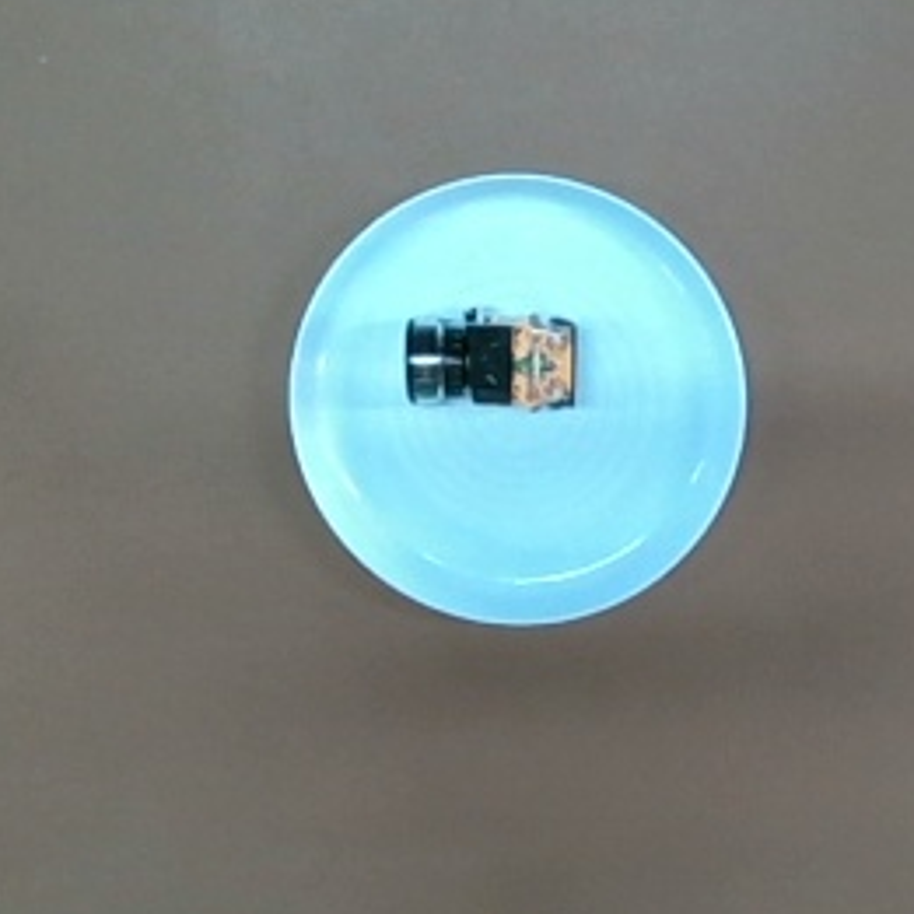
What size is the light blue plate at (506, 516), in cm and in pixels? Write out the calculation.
Actual span: about 18.4 cm
Edge pixels: (292, 400), (744, 400)
Span in pixels = 744 - 292 = 452 px
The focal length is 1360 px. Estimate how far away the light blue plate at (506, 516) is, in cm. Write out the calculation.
Depth = focal length * actual span / span in pixels = 1360 * 18.4 / 452 = 55.4 cm
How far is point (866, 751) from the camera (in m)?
0.62
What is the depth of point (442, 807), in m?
0.62
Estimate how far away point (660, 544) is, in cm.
57.6
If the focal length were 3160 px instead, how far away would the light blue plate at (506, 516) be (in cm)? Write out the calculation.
Depth = focal length * actual span / span in pixels = 3160 * 18.4 / 452 = 128.6 cm
